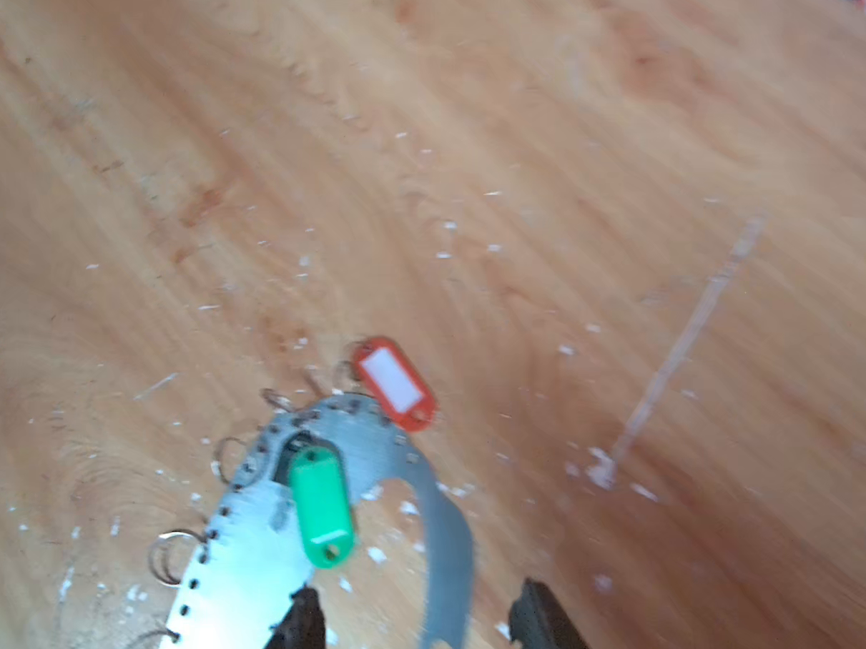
> Hey, how wide's the green-tagged key? (Unit: m) Just the number.
0.023
